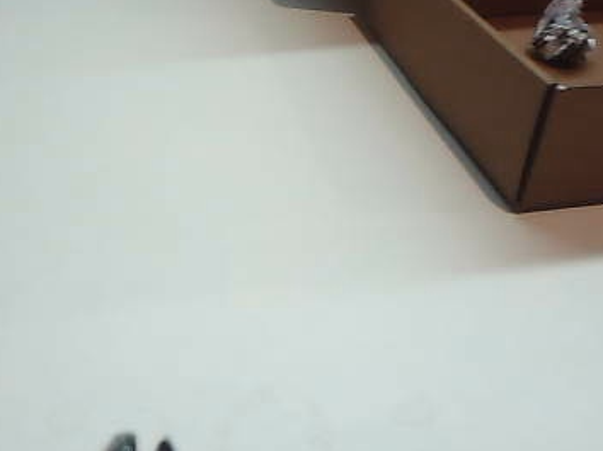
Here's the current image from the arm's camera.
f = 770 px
Q: how wide the paper ball near 561,31 is (millimetres)?
A: ~33 millimeters
Q: Give me the range from the camera to the paper ball near 561,31. (Unit: millimetres)
A: ~440 millimeters
